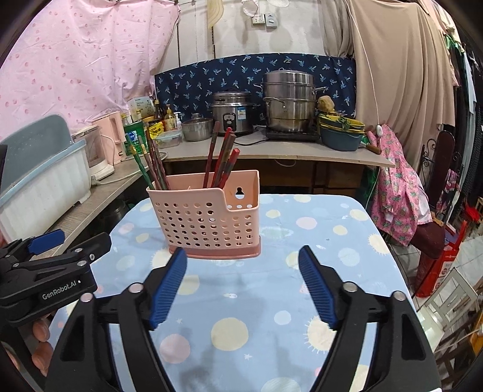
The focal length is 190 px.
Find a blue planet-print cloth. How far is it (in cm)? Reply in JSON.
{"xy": [244, 327], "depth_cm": 22.2}
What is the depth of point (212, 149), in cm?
30.9
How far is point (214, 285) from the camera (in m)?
0.288
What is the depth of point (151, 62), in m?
0.928
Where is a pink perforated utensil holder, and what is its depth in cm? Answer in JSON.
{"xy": [212, 222], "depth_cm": 29.8}
